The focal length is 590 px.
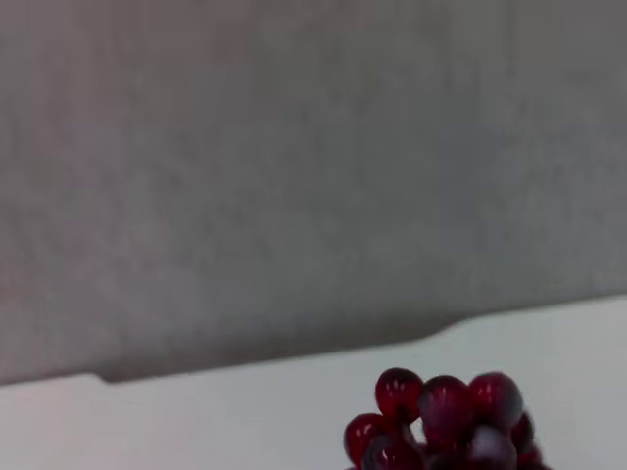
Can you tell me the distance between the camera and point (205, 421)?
47.7 centimetres

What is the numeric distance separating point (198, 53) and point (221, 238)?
0.515 ft

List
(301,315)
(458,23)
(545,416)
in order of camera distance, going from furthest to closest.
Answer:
(301,315) → (458,23) → (545,416)

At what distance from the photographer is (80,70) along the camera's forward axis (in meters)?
0.483

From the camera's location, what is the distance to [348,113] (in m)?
0.451

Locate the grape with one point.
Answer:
[444,418]

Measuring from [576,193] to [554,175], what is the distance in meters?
0.021

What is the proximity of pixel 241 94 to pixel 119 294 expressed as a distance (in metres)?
0.243

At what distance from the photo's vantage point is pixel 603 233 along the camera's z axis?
17.63 inches

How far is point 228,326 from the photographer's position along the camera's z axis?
562 millimetres

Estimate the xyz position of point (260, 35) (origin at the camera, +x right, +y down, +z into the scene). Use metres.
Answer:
(-0.044, -0.148, 0.440)

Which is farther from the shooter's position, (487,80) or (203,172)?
(203,172)

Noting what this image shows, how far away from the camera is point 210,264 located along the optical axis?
1.763 ft

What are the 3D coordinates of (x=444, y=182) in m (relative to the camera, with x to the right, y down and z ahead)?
(0.096, -0.042, 0.459)

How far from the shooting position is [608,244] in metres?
0.451

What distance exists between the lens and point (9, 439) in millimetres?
557

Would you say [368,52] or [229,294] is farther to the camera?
[229,294]

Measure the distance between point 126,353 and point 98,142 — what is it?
22.4cm
